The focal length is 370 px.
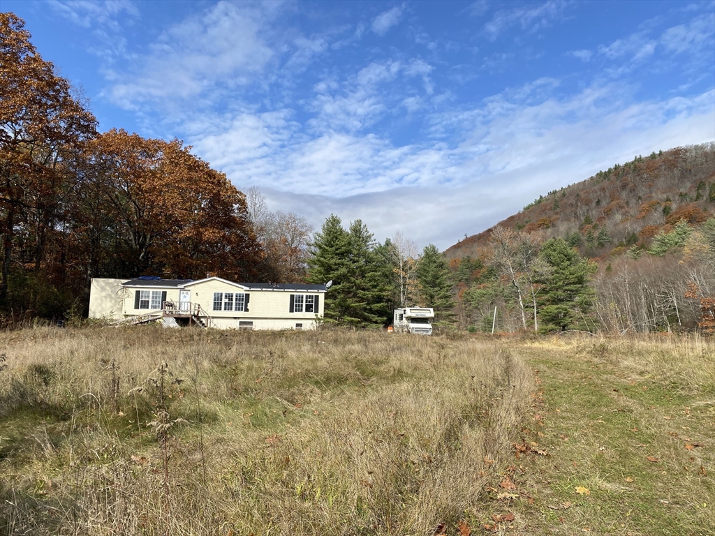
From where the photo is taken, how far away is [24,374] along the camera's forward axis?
746cm

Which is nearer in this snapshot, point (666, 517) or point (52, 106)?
point (666, 517)

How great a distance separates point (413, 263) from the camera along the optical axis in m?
43.2

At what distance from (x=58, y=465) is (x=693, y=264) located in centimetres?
5222

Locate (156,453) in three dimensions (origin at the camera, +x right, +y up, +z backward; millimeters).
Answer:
(-2265, -2093, -4203)

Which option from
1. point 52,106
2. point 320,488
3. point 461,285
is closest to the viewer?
point 320,488

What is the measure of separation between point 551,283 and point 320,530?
39366 millimetres

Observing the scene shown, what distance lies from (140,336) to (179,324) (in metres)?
13.7

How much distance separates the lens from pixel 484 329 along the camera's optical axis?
58406 millimetres

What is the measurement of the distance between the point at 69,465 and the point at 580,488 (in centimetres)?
529

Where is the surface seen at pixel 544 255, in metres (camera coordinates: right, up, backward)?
(18.76, 1.23, -37.53)

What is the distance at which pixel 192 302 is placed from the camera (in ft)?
95.8

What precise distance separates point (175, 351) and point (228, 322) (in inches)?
770

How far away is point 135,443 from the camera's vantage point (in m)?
5.11

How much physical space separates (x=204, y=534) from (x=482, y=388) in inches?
215

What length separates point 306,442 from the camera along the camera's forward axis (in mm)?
4254

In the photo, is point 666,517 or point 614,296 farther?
point 614,296

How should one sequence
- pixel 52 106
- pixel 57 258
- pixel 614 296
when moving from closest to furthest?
pixel 52 106 → pixel 57 258 → pixel 614 296

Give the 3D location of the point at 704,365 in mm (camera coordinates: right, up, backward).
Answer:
(7850, -2201, -8445)

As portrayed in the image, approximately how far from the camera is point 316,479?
3330 mm

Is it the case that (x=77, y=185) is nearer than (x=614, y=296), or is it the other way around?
(x=77, y=185)

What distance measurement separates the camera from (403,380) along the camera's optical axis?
29.1ft

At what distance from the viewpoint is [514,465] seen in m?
4.22
